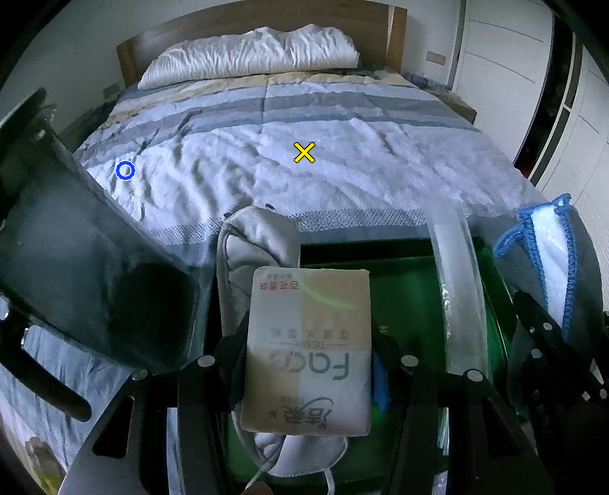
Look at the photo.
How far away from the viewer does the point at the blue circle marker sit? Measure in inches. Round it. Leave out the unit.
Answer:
15
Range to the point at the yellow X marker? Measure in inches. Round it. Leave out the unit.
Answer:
15
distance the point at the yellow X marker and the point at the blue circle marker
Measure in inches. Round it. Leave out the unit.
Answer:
16
